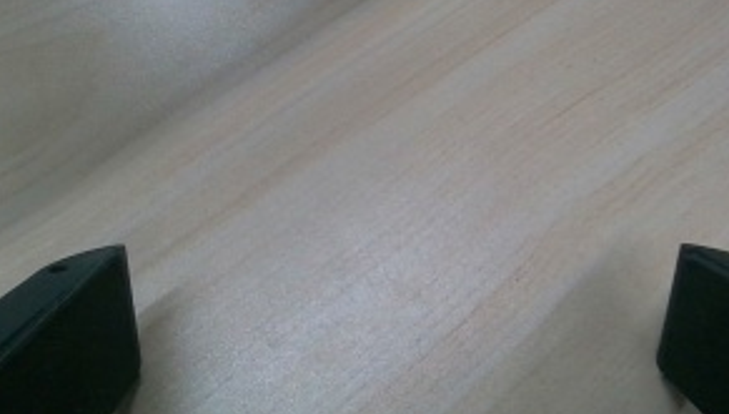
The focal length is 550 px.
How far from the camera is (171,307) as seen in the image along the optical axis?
120mm

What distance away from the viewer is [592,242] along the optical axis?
134mm

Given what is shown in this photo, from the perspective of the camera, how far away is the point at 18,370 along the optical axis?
6.0 centimetres

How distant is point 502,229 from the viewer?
0.134 metres

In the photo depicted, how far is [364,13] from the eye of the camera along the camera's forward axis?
0.556 feet

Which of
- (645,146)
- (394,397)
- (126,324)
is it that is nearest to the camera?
(126,324)

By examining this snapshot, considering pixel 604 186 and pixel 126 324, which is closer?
pixel 126 324

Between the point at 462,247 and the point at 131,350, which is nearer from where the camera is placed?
the point at 131,350

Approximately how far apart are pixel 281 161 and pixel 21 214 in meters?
0.064

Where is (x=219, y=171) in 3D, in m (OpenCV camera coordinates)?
(-0.037, -0.009, 0.136)

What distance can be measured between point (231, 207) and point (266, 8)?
0.072 m

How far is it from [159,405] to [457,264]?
7.2cm

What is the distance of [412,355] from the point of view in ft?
0.381

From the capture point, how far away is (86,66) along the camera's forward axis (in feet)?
0.496

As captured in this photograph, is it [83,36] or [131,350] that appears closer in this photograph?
[131,350]

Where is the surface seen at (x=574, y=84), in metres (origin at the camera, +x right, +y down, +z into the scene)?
(0.060, -0.035, 0.159)

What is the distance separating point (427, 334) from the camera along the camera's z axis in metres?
0.119

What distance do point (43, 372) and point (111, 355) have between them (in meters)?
0.016

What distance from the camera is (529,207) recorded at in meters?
0.139

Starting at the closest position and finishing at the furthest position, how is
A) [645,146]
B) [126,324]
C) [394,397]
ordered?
[126,324] < [394,397] < [645,146]

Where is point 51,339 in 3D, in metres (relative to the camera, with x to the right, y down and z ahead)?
(-0.039, 0.017, 0.066)

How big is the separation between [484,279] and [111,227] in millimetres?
89

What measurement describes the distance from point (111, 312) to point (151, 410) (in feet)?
0.092
